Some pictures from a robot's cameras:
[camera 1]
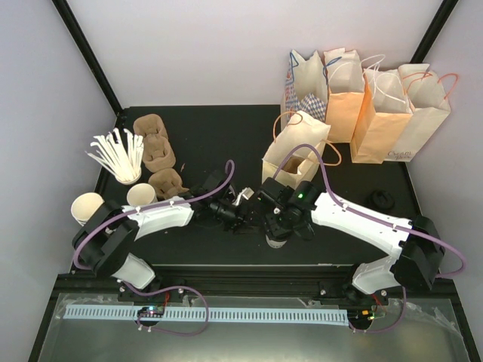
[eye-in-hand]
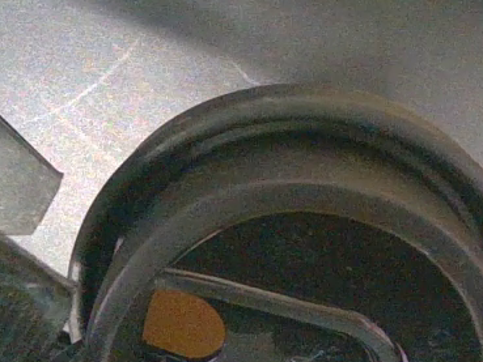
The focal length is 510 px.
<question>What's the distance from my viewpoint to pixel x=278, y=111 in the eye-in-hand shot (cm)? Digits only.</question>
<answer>8.5</answer>
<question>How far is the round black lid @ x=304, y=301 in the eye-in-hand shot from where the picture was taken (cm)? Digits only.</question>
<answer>8.2</answer>
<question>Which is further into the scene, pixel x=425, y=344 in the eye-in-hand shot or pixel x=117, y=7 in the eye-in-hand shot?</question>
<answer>pixel x=117, y=7 in the eye-in-hand shot</answer>
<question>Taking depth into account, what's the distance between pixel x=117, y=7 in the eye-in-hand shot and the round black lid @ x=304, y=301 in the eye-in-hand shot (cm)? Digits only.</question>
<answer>15.1</answer>
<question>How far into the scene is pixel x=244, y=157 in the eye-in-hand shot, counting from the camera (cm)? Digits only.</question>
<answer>8.2</answer>
